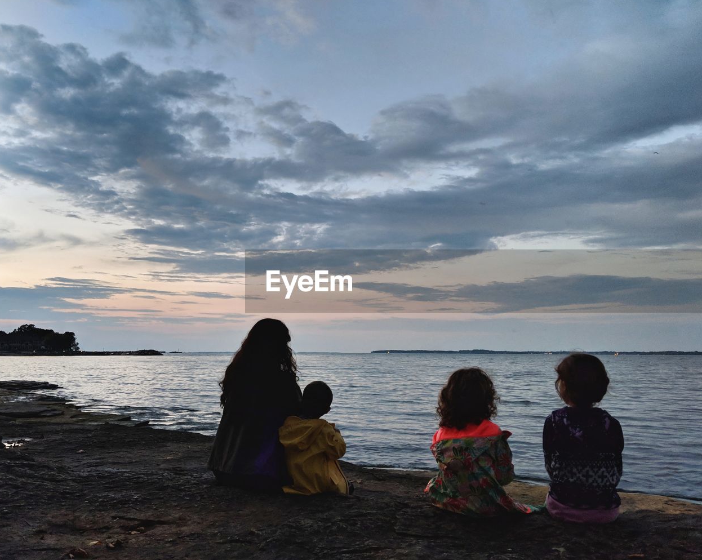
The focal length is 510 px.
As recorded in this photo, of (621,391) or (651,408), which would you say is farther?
(621,391)

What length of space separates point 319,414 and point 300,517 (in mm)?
1069

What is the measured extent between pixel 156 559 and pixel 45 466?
3.30m

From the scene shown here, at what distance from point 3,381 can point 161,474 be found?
32730 millimetres

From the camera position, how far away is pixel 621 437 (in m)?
4.38

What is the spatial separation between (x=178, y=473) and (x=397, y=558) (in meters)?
3.66

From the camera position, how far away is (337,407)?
19707mm

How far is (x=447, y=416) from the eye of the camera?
4699mm

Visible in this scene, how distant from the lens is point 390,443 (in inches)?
469

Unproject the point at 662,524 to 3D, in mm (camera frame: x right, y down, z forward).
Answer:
(2691, 2122, 4384)

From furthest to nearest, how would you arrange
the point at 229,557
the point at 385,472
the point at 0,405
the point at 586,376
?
the point at 0,405
the point at 385,472
the point at 586,376
the point at 229,557

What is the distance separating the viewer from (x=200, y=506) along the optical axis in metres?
4.93

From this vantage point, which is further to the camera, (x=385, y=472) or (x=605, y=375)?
(x=385, y=472)

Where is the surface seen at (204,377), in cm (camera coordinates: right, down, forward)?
(-1228, 822, 4281)

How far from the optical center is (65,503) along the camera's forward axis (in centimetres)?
486

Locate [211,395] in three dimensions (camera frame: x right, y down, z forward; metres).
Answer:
(-6.70, 5.57, 24.48)

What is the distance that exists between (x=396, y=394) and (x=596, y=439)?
2235 centimetres

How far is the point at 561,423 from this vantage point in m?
4.43

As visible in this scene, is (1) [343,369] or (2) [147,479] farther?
(1) [343,369]

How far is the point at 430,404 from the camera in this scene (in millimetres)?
20908

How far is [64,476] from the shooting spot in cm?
579

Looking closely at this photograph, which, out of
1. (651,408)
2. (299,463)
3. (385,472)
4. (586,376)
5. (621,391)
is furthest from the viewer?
(621,391)

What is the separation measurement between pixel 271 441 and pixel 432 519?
1.76 meters
